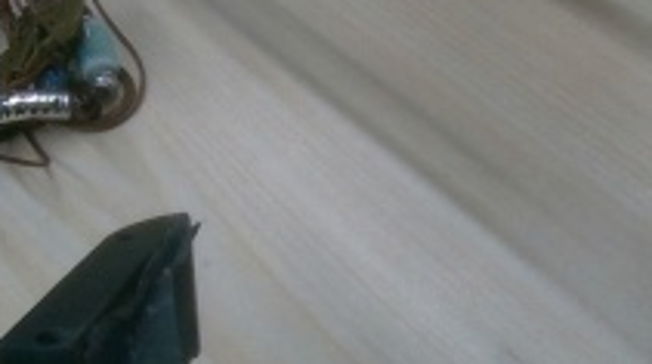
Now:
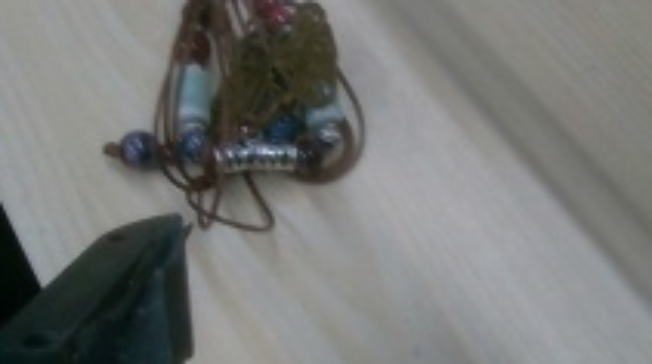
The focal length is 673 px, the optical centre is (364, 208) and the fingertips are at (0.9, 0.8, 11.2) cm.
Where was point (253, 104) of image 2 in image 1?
[22, 61]
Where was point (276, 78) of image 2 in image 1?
[41, 32]
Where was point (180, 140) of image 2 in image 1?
out of view
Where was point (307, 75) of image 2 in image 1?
[69, 24]
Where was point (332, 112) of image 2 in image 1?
[106, 60]
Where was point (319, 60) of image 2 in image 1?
[83, 11]
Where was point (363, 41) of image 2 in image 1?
[141, 5]
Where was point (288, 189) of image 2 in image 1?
[69, 139]
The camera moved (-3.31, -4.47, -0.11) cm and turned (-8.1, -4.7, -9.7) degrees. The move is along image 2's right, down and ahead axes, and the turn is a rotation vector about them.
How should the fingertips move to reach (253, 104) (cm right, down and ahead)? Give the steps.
In image 1: (22, 61)
Lens distortion: small
With the camera's turn undone = (22, 61) rotated by (8.1, 4.7, 9.7) degrees = (112, -87)
Parallax in y = -87 − 104 = -191 px
Pixels from centre = -87 − 208 = -295 px
Depth = (focal length × move down − pixels from centre × move ahead) ÷ parallax = (673 × (-4.47) − (-295) × (-0.11)) ÷ (-191) = (-3008.31 − 32.45) ÷ (-191) = -3040.76 ÷ (-191) = 15.9 cm
Right of the camera = (x − centre x) × depth ÷ focal length = (253 − 364) × 15.9 ÷ 673 = -2.6 cm
Down from the camera = (y − centre y) × depth ÷ focal length = (104 − 208) × 15.9 ÷ 673 = -2.5 cm
From the fingertips = (right, down, depth) − fingertips = (-2.6, -2.5, 15.9) − (0.9, 0.8, 11.2) = (-3.5, -3.3, 4.7) cm
Between the fingers? no
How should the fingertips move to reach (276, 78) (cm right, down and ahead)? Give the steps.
In image 1: (41, 32)
Lens distortion: small
With the camera's turn undone = (41, 32) rotated by (8.1, 4.7, 9.7) degrees = (134, -115)
Parallax in y = -115 − 78 = -193 px
Pixels from centre = -115 − 208 = -323 px
Depth = (focal length × move down − pixels from centre × move ahead) ÷ parallax = (673 × (-4.47) − (-323) × (-0.11)) ÷ (-193) = (-3008.31 − 35.53) ÷ (-193) = -3043.84 ÷ (-193) = 15.8 cm
Right of the camera = (x − centre x) × depth ÷ focal length = (276 − 364) × 15.8 ÷ 673 = -2.1 cm
Down from the camera = (y − centre y) × depth ÷ focal length = (78 − 208) × 15.8 ÷ 673 = -3.1 cm
From the fingertips = (right, down, depth) − fingertips = (-2.1, -3.1, 15.8) − (0.9, 0.8, 11.2) = (-3.0, -3.9, 4.6) cm
Between the fingers? no
